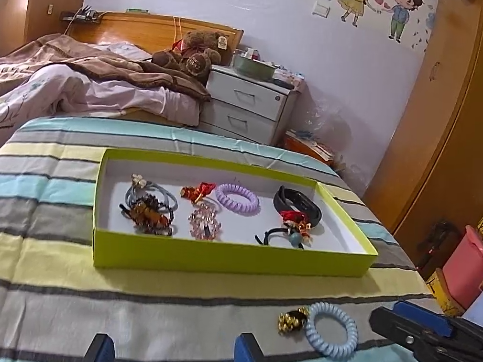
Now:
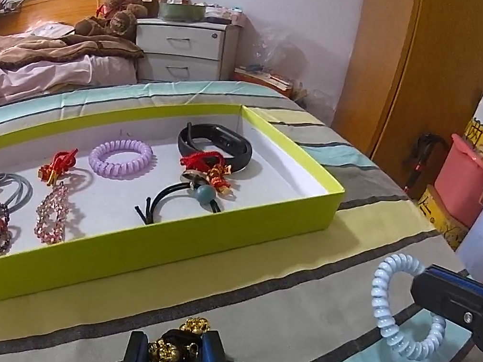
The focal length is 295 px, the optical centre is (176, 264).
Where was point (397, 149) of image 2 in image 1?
[415, 233]
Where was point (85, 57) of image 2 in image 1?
[161, 89]
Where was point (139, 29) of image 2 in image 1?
[211, 75]
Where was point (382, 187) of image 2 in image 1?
[399, 259]
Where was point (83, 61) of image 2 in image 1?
[159, 92]
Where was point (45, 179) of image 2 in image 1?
[186, 197]
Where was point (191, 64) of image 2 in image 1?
[250, 119]
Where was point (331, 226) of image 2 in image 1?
[364, 276]
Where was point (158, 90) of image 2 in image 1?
[247, 148]
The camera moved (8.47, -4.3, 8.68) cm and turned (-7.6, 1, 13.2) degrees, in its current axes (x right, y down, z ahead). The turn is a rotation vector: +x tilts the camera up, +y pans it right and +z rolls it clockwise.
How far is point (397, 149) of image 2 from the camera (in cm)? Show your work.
Same point in image 1: (415, 233)
Lens distortion: too large to triangulate
Estimated depth ≈ 70.5 cm
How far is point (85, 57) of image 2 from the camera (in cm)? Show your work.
Same point in image 1: (161, 89)
Lens distortion: too large to triangulate
Estimated depth ≈ 88.2 cm
